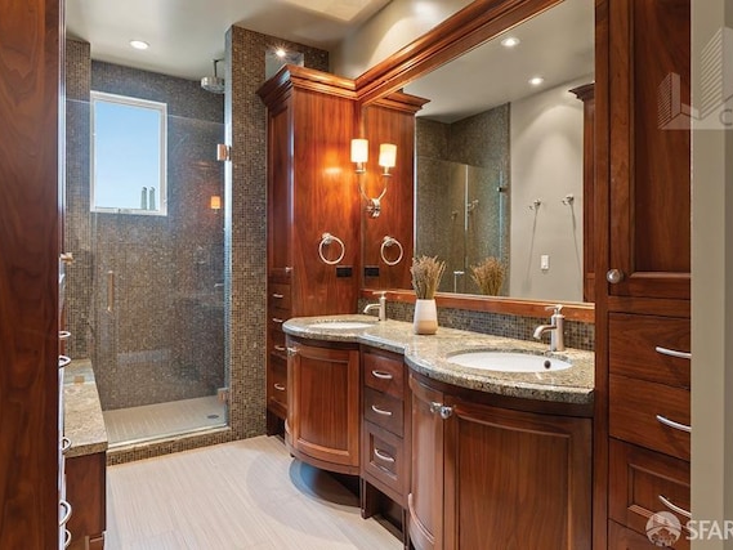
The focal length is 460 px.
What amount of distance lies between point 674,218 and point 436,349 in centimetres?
100

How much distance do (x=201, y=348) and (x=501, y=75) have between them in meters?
3.12

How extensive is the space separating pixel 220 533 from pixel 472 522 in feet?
4.19

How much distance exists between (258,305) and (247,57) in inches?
70.9

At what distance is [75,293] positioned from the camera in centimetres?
344

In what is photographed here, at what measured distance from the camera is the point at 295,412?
2.52 metres

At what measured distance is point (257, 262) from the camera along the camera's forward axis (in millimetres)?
3389

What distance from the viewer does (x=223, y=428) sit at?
3.29 m

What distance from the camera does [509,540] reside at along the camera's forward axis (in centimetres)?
133

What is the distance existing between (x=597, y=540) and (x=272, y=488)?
1813 millimetres

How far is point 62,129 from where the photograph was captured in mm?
1058

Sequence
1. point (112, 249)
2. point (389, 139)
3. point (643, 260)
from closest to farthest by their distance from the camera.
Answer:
point (643, 260) → point (389, 139) → point (112, 249)

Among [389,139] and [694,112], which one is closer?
[694,112]

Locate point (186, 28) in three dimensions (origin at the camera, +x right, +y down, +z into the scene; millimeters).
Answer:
(-1286, -1758, 3294)

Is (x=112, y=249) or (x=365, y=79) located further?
(x=112, y=249)

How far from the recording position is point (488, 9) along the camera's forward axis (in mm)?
2124

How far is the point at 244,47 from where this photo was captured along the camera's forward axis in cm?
329

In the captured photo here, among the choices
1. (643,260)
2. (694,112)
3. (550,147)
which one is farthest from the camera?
(550,147)

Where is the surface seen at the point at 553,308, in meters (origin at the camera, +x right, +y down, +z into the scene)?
(0.77, 0.14, 1.85)

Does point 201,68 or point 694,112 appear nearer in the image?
point 694,112

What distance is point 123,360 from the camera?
3.76 meters

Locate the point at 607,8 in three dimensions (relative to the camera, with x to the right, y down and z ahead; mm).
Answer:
(648, -717, 1209)

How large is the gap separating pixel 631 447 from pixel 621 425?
6 cm
